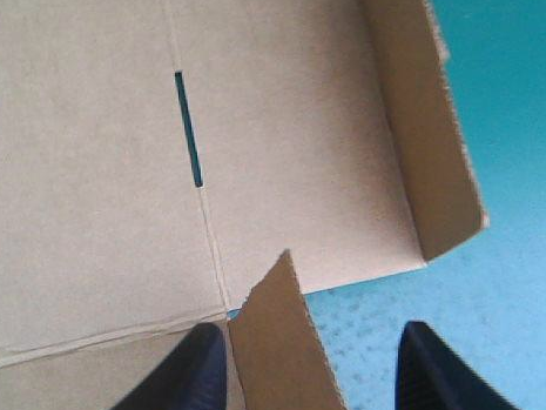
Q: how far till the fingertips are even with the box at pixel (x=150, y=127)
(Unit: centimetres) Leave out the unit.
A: 17.1
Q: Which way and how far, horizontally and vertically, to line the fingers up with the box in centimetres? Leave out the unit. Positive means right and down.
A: (-7.4, -1.2)
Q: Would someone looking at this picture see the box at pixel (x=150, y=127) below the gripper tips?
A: no
